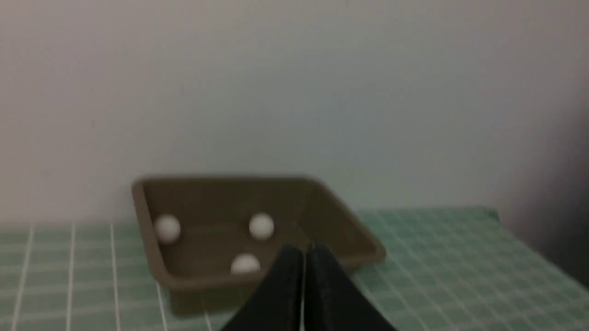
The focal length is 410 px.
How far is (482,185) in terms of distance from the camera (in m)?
0.919

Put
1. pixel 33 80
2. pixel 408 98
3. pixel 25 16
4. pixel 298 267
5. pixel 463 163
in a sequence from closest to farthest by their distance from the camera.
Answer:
1. pixel 298 267
2. pixel 25 16
3. pixel 33 80
4. pixel 408 98
5. pixel 463 163

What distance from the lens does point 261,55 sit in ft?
1.779

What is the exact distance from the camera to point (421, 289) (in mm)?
617

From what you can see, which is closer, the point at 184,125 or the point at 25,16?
the point at 25,16

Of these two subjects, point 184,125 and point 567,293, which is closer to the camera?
point 184,125

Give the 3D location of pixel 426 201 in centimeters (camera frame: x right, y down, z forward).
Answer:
(27.0, 6.4, 85.9)

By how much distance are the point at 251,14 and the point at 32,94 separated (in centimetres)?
26.2

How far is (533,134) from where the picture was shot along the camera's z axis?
890 millimetres

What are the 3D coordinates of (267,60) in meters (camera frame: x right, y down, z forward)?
(-0.038, -0.146, 0.549)

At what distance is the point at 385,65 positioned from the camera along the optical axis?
63.1cm

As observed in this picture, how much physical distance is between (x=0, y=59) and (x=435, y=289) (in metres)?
0.622

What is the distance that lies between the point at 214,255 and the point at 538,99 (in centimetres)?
69.9

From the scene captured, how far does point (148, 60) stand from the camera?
48.7 cm

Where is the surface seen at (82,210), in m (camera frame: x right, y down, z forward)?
(-0.287, 0.054, 0.560)

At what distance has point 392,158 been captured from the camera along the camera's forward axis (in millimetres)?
749

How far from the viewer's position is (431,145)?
774 millimetres

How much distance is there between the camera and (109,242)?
528 mm

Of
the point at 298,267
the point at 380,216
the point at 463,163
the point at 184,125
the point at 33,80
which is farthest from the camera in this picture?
the point at 463,163

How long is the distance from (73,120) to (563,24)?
2.655 feet

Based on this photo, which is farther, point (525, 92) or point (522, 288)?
point (525, 92)

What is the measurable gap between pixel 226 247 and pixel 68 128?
0.248 m

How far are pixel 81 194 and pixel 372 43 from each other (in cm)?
44.9
